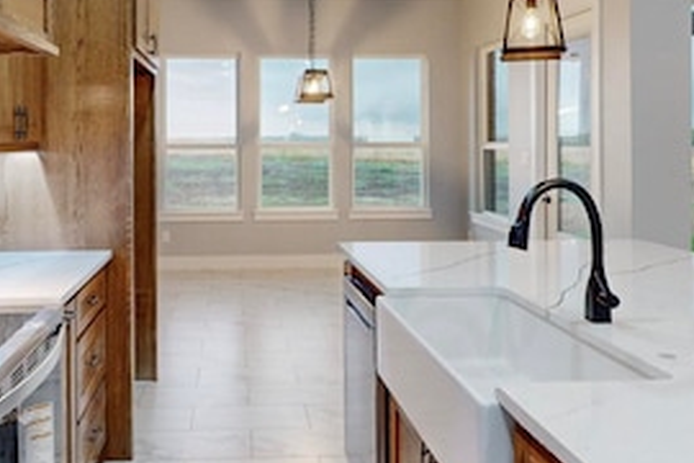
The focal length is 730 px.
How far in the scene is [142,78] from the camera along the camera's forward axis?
12.3ft

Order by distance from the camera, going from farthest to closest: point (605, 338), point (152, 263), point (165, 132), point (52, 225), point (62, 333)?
1. point (165, 132)
2. point (152, 263)
3. point (52, 225)
4. point (62, 333)
5. point (605, 338)

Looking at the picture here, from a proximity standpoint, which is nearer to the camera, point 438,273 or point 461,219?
point 438,273

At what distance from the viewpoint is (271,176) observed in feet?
24.3

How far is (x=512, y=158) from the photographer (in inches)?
239

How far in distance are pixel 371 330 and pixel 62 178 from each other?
54.8 inches

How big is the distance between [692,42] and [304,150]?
403cm

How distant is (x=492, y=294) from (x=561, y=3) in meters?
3.28

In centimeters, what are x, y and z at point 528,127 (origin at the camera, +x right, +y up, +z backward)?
(139, 83, -567)

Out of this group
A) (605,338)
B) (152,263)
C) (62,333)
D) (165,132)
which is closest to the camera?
(605,338)

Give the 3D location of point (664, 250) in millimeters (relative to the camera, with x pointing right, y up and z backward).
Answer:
(1193, -54, -2875)

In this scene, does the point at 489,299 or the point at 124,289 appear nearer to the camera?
the point at 489,299

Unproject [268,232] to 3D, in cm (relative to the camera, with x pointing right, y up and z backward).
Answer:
(-81, 2, -739)

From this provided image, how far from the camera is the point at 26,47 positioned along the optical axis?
202cm

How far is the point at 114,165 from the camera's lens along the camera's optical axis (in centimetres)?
290

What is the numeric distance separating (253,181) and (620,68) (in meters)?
4.02

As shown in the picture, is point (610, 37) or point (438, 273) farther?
point (610, 37)

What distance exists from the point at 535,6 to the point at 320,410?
220 cm

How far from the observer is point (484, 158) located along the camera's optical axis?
23.7 feet

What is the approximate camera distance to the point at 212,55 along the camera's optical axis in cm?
711

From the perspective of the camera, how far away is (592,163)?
464 cm

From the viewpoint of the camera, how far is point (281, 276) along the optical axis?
707 centimetres

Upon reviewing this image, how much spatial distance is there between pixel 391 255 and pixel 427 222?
4.90m
